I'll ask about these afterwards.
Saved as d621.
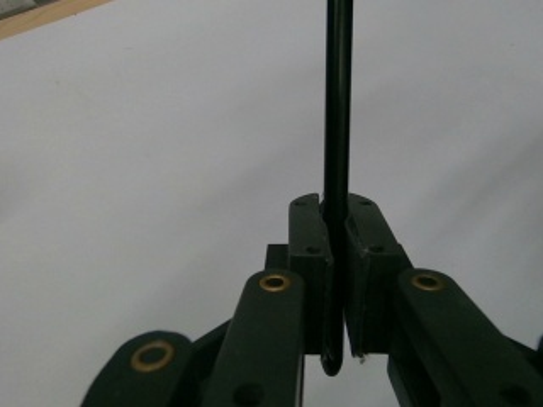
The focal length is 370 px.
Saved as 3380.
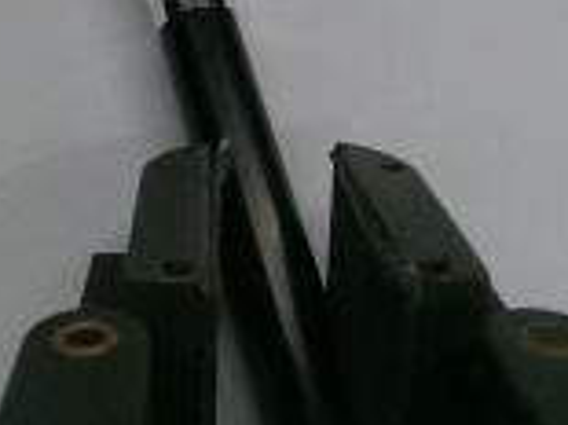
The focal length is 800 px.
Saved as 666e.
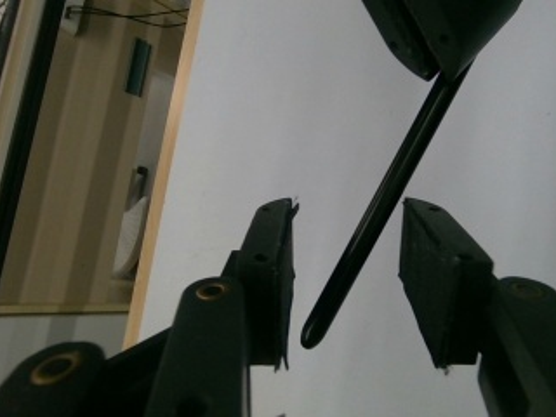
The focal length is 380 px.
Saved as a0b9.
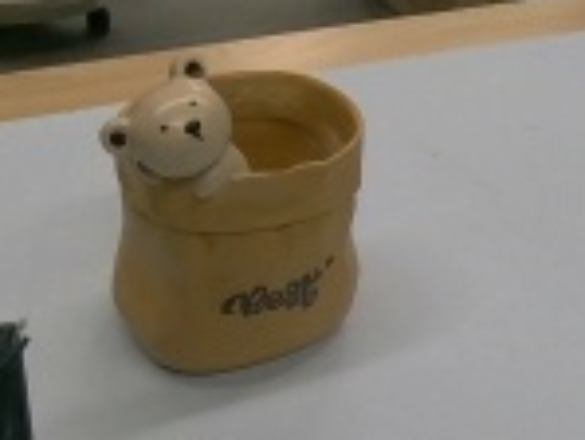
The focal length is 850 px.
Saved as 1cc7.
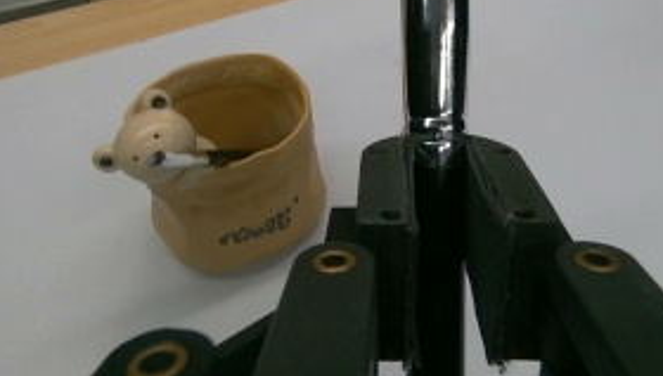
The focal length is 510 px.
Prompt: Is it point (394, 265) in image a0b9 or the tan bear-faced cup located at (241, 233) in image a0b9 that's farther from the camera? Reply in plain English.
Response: Probably point (394, 265) in image a0b9.

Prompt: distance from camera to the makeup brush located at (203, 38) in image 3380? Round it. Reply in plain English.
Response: The makeup brush located at (203, 38) in image 3380 sits about 4 in away.

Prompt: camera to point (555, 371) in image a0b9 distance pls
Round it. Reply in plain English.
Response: The depth is 11 in.

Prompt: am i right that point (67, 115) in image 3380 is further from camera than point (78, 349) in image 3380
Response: Yes

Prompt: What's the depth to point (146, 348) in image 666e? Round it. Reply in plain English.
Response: Approximately 3 in.

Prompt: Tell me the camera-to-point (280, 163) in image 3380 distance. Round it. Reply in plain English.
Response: Roughly 4 in.

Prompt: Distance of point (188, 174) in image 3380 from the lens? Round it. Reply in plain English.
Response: Maybe 3 in.

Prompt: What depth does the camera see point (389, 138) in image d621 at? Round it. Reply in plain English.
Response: Close to 9 in.

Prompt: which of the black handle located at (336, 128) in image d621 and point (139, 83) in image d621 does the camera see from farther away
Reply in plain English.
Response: Point (139, 83) in image d621, I'd say.

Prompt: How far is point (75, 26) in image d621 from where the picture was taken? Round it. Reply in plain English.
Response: It's roughly 14 in from the lens.

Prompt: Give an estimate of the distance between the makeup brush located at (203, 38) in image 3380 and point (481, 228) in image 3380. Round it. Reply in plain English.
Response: It comes to 2 in.

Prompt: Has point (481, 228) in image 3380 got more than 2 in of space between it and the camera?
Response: Yes

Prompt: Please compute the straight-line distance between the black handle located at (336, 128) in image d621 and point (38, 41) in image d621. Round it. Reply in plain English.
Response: It comes to 14 in.

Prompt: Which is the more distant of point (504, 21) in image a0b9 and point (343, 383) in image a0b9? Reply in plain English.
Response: Looks like point (504, 21) in image a0b9.

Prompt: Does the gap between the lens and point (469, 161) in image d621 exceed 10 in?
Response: No

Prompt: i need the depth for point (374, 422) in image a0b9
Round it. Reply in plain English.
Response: About 11 in from the camera.

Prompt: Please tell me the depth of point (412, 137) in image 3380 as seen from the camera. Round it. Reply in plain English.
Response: The depth is 5 in.

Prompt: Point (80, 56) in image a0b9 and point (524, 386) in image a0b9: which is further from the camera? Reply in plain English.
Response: Point (80, 56) in image a0b9.

